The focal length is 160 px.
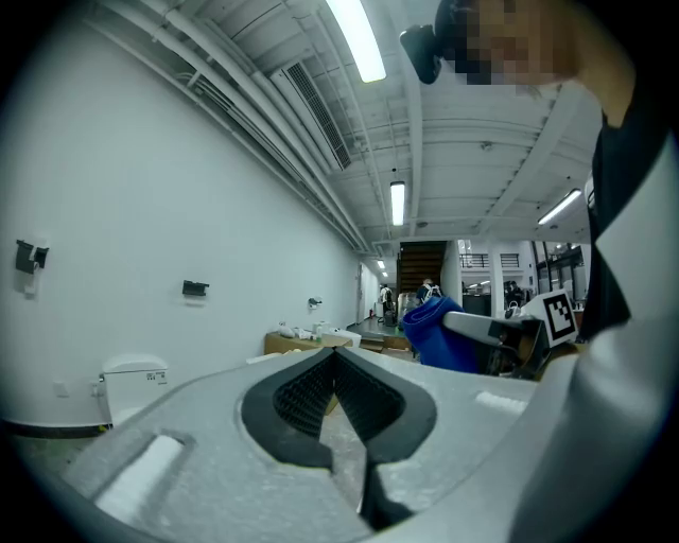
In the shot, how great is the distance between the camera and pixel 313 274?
2651 millimetres

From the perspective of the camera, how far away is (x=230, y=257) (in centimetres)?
131.2

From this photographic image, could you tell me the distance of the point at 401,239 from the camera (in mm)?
3837

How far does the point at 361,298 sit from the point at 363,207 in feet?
9.77

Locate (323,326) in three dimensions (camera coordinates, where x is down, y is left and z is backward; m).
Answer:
(0.855, 0.165, -2.307)

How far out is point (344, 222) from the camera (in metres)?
3.01

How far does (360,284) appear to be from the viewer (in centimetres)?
500.4

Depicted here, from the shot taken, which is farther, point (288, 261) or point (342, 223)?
point (342, 223)

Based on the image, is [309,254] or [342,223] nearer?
[309,254]

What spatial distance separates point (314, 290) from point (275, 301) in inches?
35.94

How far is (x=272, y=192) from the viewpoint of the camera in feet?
5.85

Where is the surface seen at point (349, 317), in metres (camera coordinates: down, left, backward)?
(1.354, -0.427, -4.319)

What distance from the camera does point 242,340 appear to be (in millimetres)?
1369

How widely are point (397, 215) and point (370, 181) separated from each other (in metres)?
0.74

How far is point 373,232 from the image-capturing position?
13.746ft

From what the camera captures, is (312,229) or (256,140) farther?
(312,229)

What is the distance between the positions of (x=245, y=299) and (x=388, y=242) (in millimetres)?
3545

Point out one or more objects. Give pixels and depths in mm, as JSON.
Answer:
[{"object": "cloth", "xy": [432, 335], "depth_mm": 180}]
